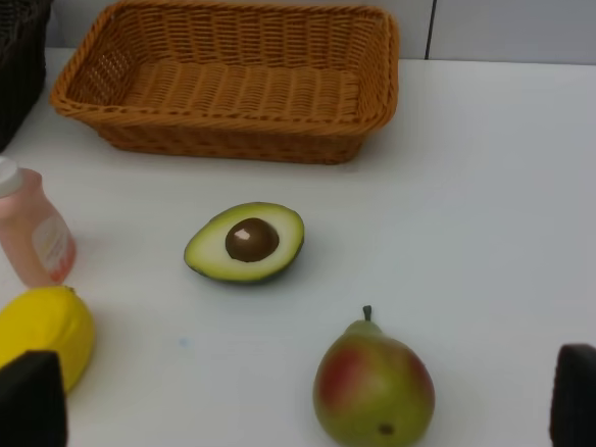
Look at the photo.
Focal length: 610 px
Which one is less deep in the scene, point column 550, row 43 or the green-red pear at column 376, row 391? the green-red pear at column 376, row 391
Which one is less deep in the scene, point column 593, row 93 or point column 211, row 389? point column 211, row 389
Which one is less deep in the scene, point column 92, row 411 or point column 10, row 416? point column 10, row 416
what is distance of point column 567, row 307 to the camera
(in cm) 44.9 cm
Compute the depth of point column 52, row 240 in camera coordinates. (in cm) 46.2 cm
